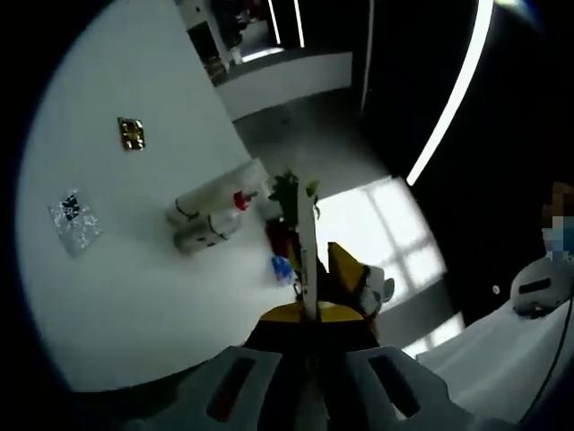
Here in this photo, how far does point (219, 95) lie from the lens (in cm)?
205.3

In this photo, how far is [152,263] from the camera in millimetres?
192

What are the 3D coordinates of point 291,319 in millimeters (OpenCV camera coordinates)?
(-7, 50, 88)

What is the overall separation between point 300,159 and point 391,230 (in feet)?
5.629

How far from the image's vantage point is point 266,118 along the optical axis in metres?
3.087

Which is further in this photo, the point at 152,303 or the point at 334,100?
the point at 334,100

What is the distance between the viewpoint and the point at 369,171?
2726 millimetres

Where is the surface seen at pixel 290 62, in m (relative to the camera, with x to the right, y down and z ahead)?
(-0.208, -2.174, 1.923)

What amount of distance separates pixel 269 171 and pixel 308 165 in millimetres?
595

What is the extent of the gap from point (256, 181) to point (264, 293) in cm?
45.1

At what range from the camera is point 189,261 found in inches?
11.26

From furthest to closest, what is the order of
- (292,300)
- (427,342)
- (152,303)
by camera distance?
(427,342) > (292,300) > (152,303)

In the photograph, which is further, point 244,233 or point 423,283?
point 423,283

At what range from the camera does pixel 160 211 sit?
0.793 feet

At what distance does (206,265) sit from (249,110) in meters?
2.931

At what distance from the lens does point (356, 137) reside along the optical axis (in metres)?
2.919

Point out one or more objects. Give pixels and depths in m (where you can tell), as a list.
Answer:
- table [117,296]
- tube [211,193]: 0.258 m
- bottle [208,232]: 0.260 m
- silver sachet [74,218]
- thin flat packet [308,238]

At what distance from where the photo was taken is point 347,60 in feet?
6.712
